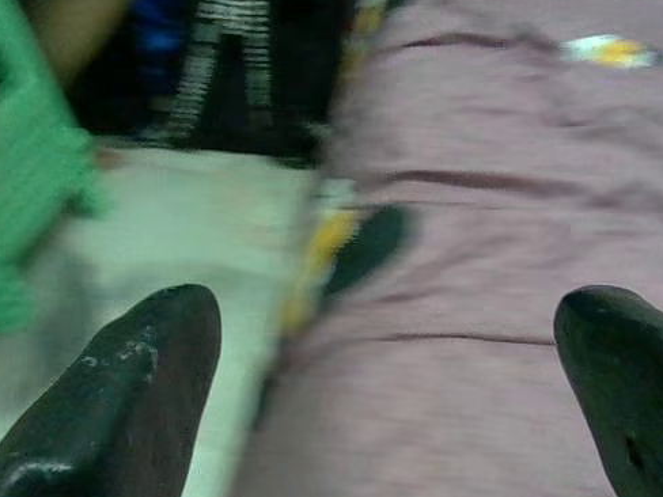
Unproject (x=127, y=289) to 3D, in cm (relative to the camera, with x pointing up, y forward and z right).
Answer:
(-6.8, 91.4, -33.3)

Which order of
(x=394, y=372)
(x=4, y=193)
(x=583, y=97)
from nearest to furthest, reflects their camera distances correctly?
(x=394, y=372) → (x=583, y=97) → (x=4, y=193)

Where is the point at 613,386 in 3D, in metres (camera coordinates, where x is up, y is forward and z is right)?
(-0.021, 0.080, 0.042)

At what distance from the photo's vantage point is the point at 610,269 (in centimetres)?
36.6

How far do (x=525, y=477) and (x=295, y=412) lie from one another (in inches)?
5.40

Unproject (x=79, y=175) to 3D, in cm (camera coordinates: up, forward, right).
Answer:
(12.2, 96.0, -42.5)

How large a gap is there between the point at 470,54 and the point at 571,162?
0.761 feet

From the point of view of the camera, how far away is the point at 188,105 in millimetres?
1111

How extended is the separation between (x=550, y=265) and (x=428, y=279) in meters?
0.085

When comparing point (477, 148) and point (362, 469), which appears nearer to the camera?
point (362, 469)

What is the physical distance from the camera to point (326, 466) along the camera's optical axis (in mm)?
274

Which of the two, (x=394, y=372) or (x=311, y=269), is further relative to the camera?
(x=311, y=269)

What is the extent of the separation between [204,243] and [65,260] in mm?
230

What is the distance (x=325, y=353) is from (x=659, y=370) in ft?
0.930

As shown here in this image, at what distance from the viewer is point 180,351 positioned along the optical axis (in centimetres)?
8.1

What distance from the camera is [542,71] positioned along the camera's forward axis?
600 mm

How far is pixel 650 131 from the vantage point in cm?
47.1

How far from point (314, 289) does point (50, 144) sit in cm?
64.6

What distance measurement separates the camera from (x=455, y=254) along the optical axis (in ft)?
1.230

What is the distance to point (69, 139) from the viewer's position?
3.050ft

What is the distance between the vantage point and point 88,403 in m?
0.061

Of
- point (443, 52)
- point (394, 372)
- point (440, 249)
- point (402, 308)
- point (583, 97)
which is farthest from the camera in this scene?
point (443, 52)

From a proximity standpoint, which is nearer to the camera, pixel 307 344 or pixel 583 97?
pixel 307 344
